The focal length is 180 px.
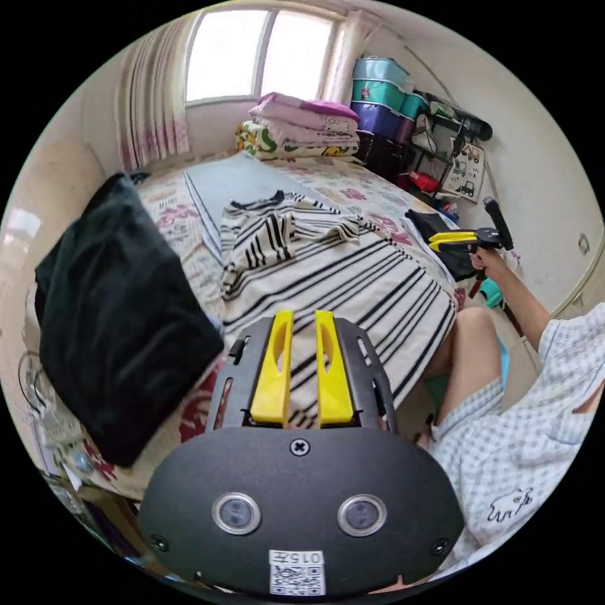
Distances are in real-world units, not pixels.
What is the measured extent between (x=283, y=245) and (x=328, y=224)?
20.5 centimetres

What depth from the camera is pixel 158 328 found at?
15.2 cm

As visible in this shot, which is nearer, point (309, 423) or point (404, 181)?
point (309, 423)

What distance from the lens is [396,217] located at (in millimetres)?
758

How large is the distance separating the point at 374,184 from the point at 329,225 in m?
0.847

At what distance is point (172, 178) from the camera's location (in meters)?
0.819

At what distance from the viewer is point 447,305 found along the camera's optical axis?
1.464 ft

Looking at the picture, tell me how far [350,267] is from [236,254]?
30.3 cm

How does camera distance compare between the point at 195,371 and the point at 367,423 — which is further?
the point at 195,371

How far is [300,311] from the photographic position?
1.212ft

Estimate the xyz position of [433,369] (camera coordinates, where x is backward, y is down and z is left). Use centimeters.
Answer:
(-54.8, 23.6, -50.2)

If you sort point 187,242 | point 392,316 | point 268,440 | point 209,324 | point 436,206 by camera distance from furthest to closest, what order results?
1. point 436,206
2. point 187,242
3. point 392,316
4. point 209,324
5. point 268,440

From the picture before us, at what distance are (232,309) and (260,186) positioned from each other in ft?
2.201

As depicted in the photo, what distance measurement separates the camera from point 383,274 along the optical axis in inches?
18.44

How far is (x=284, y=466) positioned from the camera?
0.040 metres

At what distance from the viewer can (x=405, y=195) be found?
104.2 centimetres

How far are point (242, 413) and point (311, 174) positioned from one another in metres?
1.229

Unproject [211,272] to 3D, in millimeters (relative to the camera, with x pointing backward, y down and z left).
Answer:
(-426, -94, 244)

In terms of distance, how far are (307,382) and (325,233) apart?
434mm

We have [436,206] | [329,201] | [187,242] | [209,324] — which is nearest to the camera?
[209,324]

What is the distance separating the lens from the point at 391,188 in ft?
3.426

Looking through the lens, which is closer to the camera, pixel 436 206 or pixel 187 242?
pixel 187 242

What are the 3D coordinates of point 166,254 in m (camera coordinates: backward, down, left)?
(-0.181, -0.068, 0.176)
